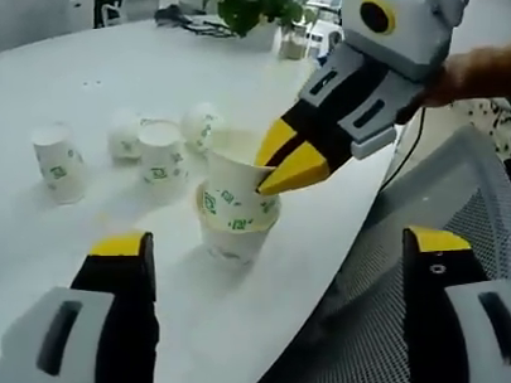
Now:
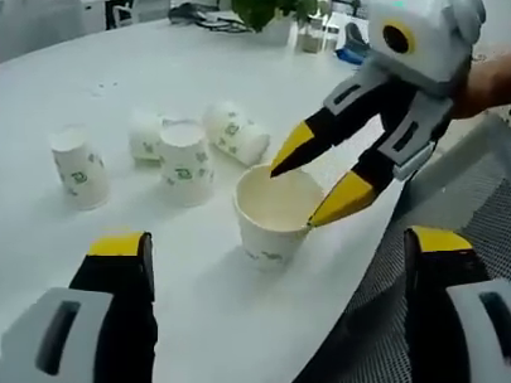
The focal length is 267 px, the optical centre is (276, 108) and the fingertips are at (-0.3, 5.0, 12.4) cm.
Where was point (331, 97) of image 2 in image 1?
[307, 87]
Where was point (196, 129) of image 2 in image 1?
[173, 130]
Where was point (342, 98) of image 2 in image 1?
[319, 88]
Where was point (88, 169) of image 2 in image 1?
[67, 164]
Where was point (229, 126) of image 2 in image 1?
[205, 128]
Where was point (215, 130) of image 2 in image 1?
[192, 132]
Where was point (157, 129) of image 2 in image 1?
[135, 128]
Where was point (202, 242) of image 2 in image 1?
[173, 239]
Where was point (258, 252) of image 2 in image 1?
[217, 251]
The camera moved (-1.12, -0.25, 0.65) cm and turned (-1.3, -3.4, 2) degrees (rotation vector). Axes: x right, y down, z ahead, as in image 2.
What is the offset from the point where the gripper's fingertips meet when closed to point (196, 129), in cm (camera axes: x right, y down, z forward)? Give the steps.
Match in image 1: (173, 130)
Lens distortion: small
Without the rotation = (173, 130) rotated by (1.3, 3.4, -2) degrees = (192, 127)
Shift in x = 192 − 196 = -4 px, too small to triangulate
Depth ≈ 29.0 cm
Right of the camera ≈ -9.0 cm
Down from the camera ≈ 2.4 cm
From the fingertips = (right, down, depth) − fingertips = (-9.0, 2.4, 29.0) − (-0.3, 5.0, 12.4) = (-8.7, -2.6, 16.6) cm
Is that point where the fingertips would close? no
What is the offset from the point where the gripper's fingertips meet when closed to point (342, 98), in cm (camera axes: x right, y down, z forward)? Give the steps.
Match in image 1: (319, 88)
Lens distortion: too large to triangulate
Depth ≈ 21.7 cm
Right of the camera = (x − centre x) × depth ÷ focal length = (342 − 276) × 21.7 ÷ 267 = 5.4 cm
Down from the camera = (y − centre y) × depth ÷ focal length = (98 − 108) × 21.7 ÷ 267 = -0.8 cm
From the fingertips = (right, down, depth) − fingertips = (5.4, -0.8, 21.7) − (-0.3, 5.0, 12.4) = (5.7, -5.8, 9.3) cm
Is that point where the fingertips would close? no
